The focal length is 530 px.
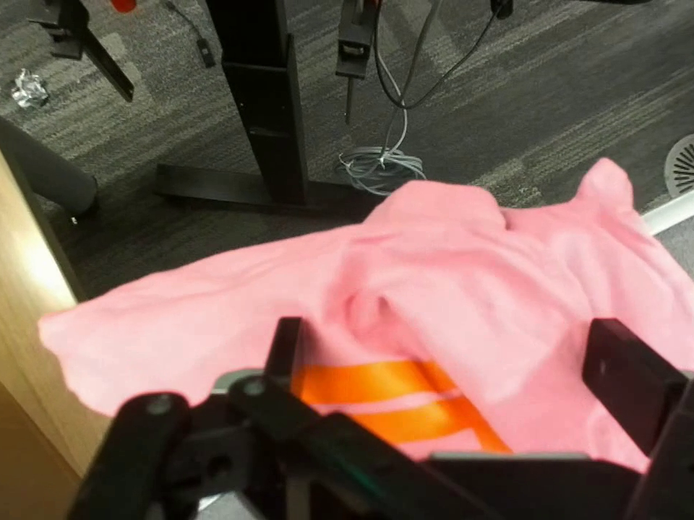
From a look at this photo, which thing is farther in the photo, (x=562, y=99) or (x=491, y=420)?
(x=562, y=99)

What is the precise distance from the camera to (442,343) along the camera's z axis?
14.7 centimetres

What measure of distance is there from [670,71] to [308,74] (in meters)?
0.920

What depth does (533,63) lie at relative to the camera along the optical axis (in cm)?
135.2

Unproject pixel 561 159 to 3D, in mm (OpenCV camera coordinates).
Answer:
(534, -252, 1325)

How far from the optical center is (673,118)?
1.339m

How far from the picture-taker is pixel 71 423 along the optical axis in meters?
0.509

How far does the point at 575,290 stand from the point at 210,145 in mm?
1264

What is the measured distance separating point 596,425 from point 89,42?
1.502 ft

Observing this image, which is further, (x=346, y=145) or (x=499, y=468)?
(x=346, y=145)

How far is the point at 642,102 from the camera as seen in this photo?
4.409 ft

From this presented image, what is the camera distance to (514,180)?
1.316 meters

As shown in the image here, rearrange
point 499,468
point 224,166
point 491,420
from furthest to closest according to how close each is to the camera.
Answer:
point 224,166 > point 491,420 > point 499,468

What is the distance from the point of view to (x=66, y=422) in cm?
50.9

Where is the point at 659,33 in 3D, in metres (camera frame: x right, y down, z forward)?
(0.800, -0.580, 1.362)

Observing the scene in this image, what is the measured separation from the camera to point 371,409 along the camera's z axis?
0.147m

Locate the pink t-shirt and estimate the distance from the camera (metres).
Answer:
[461, 275], 0.154 metres

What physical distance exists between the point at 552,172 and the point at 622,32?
41.7 centimetres
